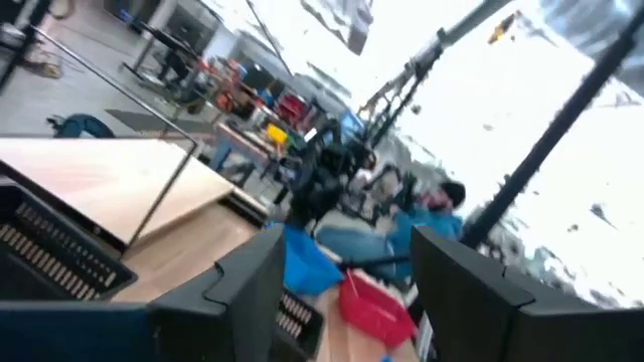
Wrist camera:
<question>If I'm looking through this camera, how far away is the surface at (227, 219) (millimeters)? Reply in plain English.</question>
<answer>Along the camera's viewing axis, the surface at (227, 219) is 709 millimeters out.</answer>
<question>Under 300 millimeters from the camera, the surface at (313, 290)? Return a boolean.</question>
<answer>False</answer>
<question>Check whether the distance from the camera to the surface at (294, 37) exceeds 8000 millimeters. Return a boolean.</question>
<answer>False</answer>
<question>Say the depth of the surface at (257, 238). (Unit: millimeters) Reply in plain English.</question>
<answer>Relative to the camera, the surface at (257, 238) sits at a depth of 92 millimeters.</answer>
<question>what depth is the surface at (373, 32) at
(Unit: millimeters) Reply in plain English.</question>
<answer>The distance from the camera to the surface at (373, 32) is 3200 millimeters.</answer>
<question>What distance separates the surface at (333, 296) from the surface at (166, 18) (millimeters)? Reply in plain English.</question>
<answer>Measured in 3D, the distance from the surface at (333, 296) to the surface at (166, 18) is 4330 millimeters.</answer>
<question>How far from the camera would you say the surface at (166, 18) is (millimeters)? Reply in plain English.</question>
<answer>The estimated depth of the surface at (166, 18) from the camera is 3878 millimeters.</answer>
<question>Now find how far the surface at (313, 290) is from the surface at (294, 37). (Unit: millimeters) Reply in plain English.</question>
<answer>The surface at (313, 290) lies at a distance from the surface at (294, 37) of about 3552 millimeters.</answer>
